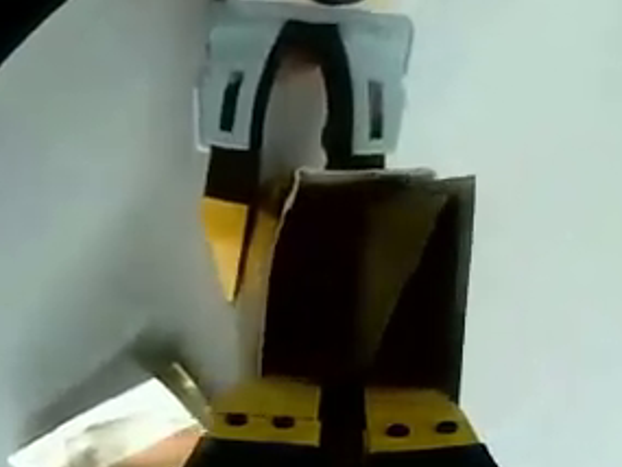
Would you say point column 138, row 51 sits under 500 millimetres away from the camera? True or false?
Answer: true
Which sits further from the lens, point column 136, row 450 or point column 520, row 372?
Answer: point column 520, row 372
Of point column 249, row 66 and point column 590, row 372, which sits deeper in the scene?
Answer: point column 590, row 372
From point column 520, row 372, how far is point column 590, row 372?
Answer: 79 millimetres
Of point column 503, row 42 and point column 171, row 18, which lies nearer to the camera?
Answer: point column 171, row 18
